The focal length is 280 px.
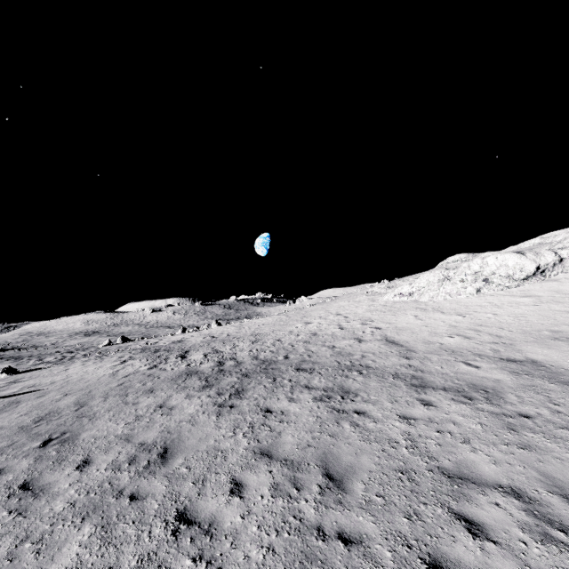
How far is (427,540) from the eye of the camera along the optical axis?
430 centimetres

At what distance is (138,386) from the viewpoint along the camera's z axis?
42.9 ft

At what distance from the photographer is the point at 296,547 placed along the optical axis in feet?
14.3

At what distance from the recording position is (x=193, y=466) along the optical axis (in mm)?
6516

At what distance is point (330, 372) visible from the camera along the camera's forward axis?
473 inches

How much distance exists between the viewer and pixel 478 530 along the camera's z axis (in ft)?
14.5

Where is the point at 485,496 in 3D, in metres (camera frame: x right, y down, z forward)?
(3.57, 3.76, 5.05)

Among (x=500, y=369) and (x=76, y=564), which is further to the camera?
(x=500, y=369)

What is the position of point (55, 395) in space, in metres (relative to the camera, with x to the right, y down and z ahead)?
(-10.45, 5.05, 12.98)

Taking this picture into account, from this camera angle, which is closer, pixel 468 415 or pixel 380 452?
pixel 380 452

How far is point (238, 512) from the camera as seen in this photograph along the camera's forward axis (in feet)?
16.7

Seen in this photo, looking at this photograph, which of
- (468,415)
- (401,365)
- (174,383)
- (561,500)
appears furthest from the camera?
(174,383)

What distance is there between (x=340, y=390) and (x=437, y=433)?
352cm

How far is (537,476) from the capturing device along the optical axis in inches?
210

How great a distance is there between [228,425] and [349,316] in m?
18.2

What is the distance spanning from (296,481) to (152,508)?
2.75 meters

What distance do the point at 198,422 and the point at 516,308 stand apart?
58.4 ft

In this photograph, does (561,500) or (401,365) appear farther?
(401,365)

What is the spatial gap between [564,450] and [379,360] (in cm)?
694

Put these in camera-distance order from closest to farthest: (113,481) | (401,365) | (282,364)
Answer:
1. (113,481)
2. (401,365)
3. (282,364)

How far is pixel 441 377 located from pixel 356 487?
622 cm

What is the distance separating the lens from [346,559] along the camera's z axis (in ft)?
13.5

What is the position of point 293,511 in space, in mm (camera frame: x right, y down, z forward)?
(164, 3998, 5008)
